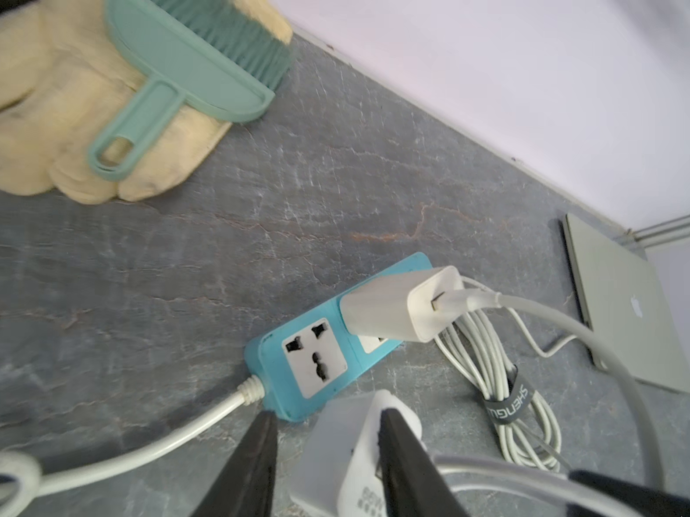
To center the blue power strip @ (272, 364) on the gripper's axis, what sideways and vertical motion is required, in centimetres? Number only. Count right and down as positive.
-2.7, 3.5

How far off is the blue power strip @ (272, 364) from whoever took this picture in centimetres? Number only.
16.4

